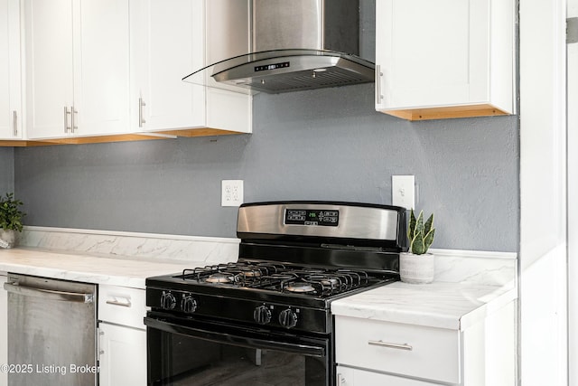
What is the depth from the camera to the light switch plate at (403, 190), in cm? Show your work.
Opposite edges: (407, 174), (407, 209)
Real size parallel to the image plane ≈ 13.6 cm
Size in pixels = 209 − 174 = 35 px
Focal length ≈ 600 px
Depth = focal length × real size / size in pixels = 600 × 13.6 / 35 = 233.1 cm
